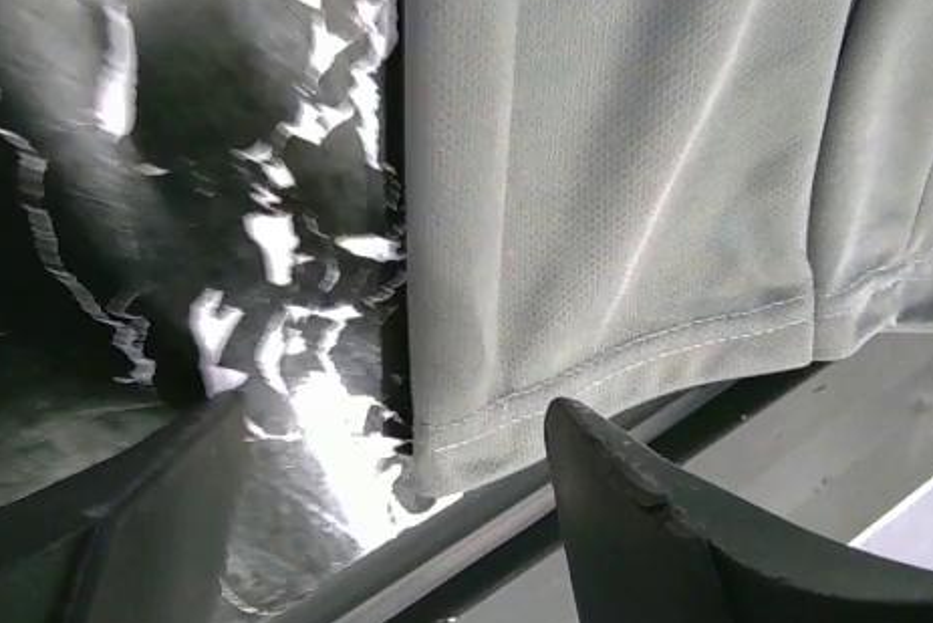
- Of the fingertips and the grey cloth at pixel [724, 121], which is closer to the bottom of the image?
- The fingertips are closer to the bottom edge than the grey cloth at pixel [724, 121].
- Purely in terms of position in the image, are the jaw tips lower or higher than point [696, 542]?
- In the image, the jaw tips appear higher than point [696, 542].
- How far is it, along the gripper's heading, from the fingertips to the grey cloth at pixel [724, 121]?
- It's 7.6cm.
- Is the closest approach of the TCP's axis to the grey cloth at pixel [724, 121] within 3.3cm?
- no
